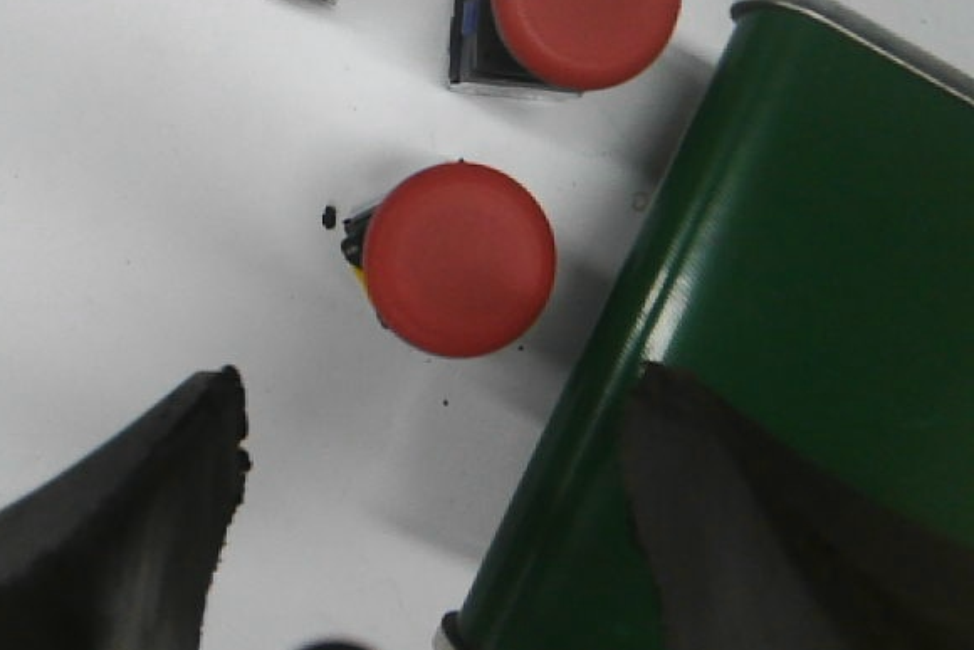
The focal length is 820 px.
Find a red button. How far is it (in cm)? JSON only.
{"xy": [460, 247], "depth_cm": 15.9}
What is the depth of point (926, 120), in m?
0.176
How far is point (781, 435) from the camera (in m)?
0.176
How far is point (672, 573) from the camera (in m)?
0.105
